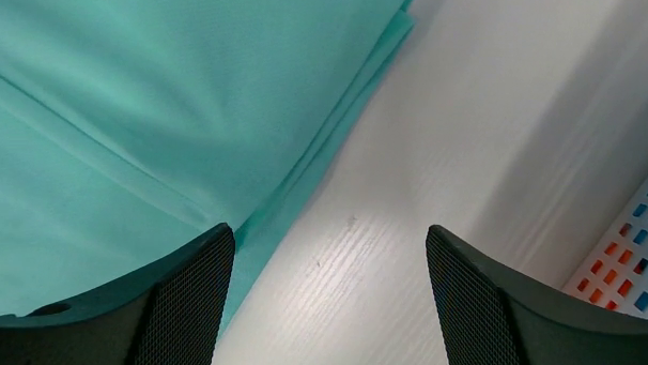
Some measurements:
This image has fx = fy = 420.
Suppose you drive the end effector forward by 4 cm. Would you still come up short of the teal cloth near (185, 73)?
yep
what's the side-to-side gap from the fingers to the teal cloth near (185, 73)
2.6 in to the left
